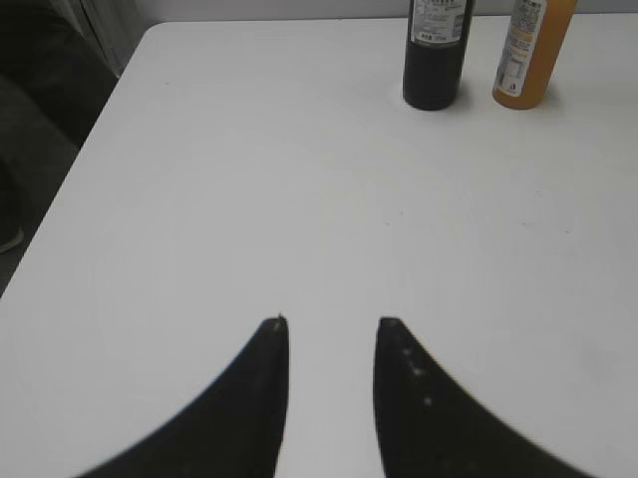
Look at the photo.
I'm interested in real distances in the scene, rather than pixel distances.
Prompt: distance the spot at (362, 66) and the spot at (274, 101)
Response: 12.2 centimeters.

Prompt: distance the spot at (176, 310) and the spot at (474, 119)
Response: 35.6 centimeters.

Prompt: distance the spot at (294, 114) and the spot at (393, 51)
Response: 17.0 centimeters.

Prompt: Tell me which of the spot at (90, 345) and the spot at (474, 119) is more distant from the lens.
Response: The spot at (474, 119).

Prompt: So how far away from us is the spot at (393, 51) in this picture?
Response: 61.6 centimeters.

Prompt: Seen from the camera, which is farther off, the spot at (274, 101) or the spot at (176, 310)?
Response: The spot at (274, 101).

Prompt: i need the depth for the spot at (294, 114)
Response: 54.2 centimeters.

